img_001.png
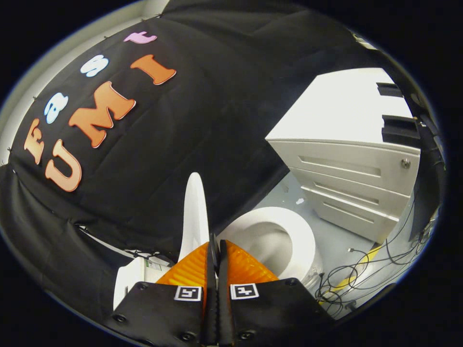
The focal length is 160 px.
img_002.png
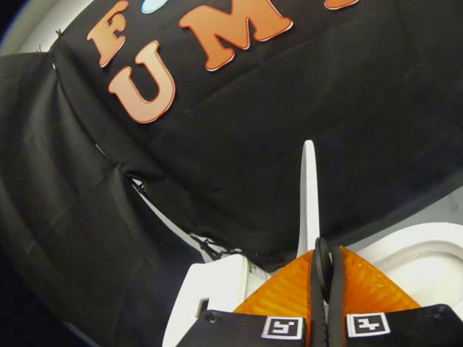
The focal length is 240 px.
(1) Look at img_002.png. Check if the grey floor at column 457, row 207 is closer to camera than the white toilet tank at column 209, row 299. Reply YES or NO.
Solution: NO
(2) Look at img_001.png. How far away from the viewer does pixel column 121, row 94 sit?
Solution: Looks like 663 millimeters.
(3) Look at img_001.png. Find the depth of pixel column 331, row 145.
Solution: 314 millimeters, roughly.
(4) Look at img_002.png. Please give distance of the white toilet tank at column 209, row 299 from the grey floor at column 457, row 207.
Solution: ~1462 millimeters
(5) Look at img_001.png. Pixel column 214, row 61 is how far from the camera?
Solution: The depth is 859 millimeters.
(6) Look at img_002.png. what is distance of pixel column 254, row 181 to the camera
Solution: Around 1138 millimeters.
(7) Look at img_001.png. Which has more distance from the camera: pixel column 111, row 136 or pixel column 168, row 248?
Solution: Pixel column 168, row 248 is more distant.
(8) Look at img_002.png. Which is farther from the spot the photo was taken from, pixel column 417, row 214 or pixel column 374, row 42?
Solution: That's pixel column 417, row 214.
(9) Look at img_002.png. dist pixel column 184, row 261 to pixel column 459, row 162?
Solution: My estimate is 1771 millimeters.
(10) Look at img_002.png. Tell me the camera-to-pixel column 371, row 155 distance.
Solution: Its depth is about 980 millimeters.
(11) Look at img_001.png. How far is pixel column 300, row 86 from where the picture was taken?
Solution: About 1104 millimeters from the camera.
